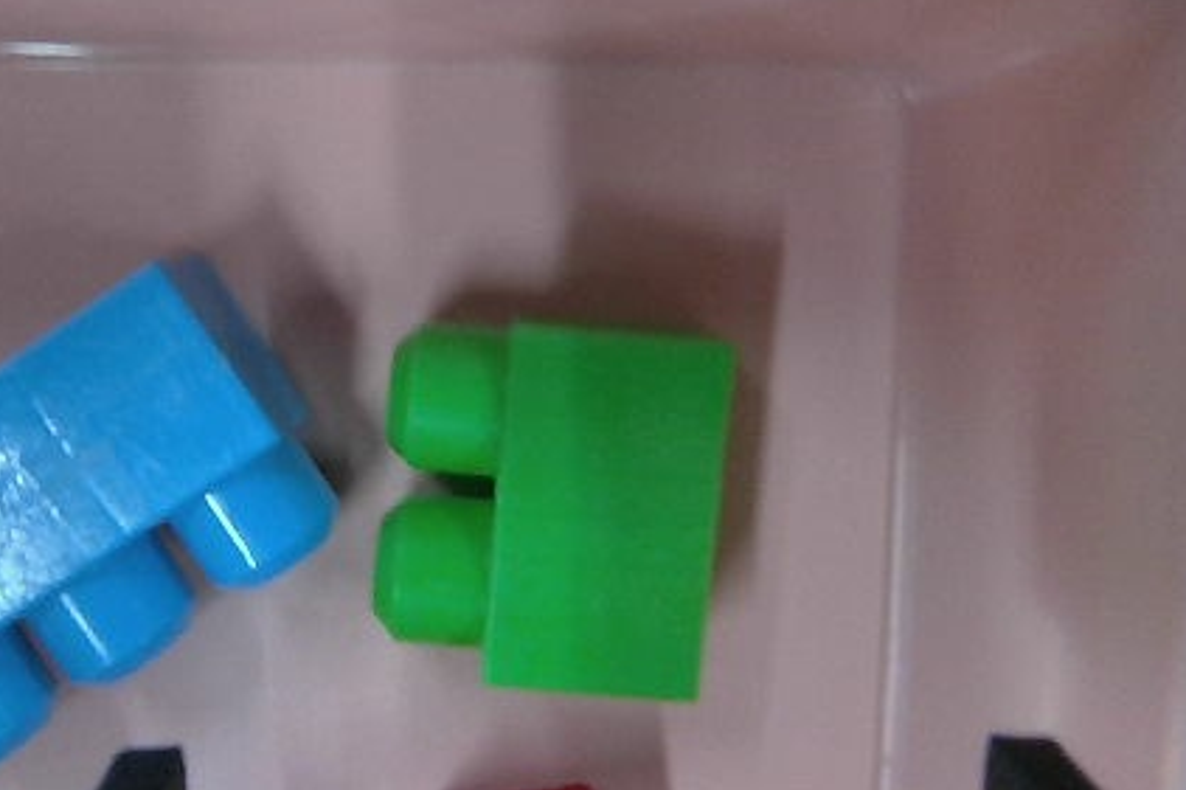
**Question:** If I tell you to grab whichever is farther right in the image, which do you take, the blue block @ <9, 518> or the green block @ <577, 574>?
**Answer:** the green block

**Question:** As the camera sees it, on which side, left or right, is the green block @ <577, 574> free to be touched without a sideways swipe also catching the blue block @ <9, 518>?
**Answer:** right

